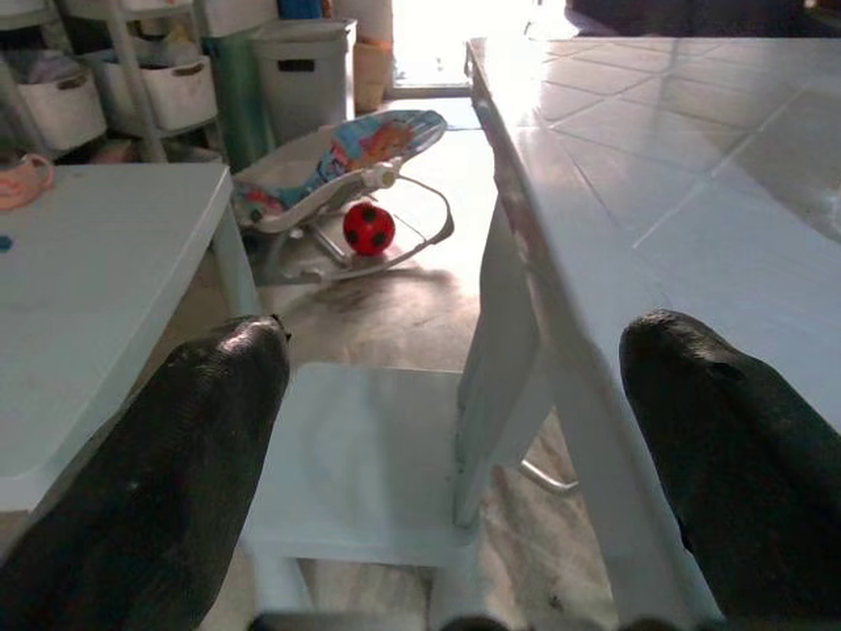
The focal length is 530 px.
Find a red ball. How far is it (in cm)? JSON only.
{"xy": [369, 229], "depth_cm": 145.4}
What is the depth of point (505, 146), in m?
0.338
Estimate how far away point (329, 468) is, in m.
0.665
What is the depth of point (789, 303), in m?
0.184
